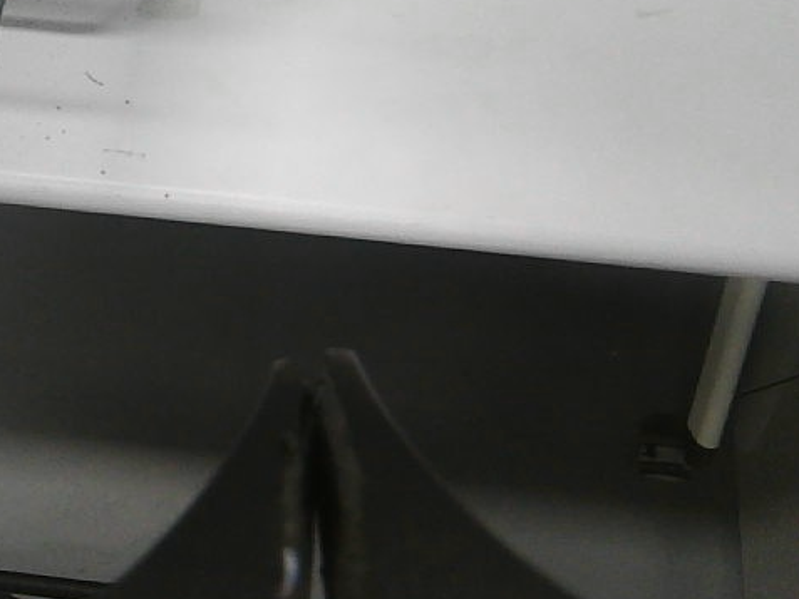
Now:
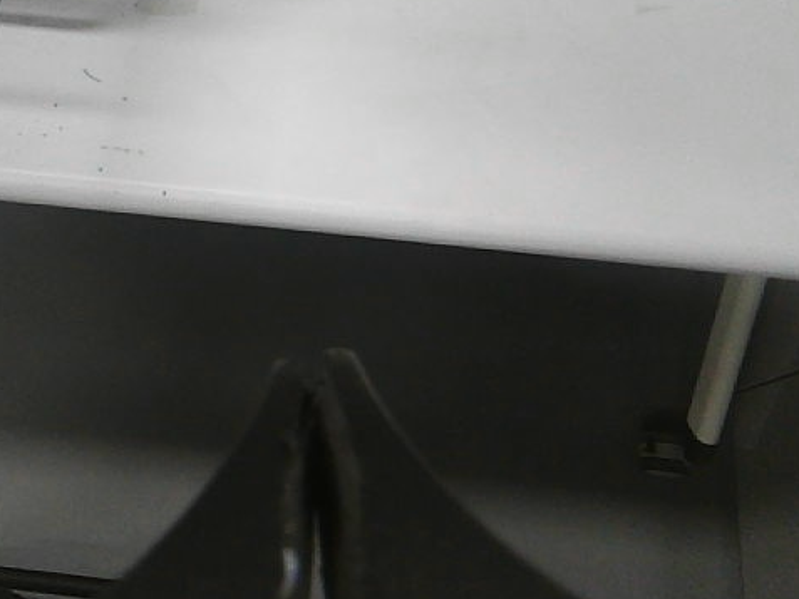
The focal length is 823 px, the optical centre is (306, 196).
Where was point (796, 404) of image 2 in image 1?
[796, 407]
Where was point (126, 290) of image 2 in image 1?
[127, 293]
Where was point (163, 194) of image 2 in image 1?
[165, 197]
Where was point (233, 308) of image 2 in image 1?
[234, 312]
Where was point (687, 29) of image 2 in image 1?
[687, 33]
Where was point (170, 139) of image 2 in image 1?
[172, 142]
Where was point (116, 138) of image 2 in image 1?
[119, 140]
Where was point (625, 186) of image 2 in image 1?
[625, 189]
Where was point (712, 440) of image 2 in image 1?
[713, 444]
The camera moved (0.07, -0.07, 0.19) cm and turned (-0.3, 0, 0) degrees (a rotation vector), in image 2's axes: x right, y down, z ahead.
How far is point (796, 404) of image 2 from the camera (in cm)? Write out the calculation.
Same point in image 1: (796, 407)
Lens distortion: small
With the camera's turn undone = (796, 407) rotated by (0.3, 0, 0) degrees = (795, 402)
Disparity in y = 402 - 404 = -2 px, too small to triangulate
Depth ≈ 83.0 cm
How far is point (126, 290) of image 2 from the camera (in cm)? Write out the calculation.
Same point in image 1: (127, 293)
Lens distortion: small
With the camera's turn undone = (127, 293) rotated by (0.3, 0, 0) degrees = (127, 289)
Disparity in x = 127 - 126 = 1 px, too small to triangulate
Depth ≈ 112.6 cm
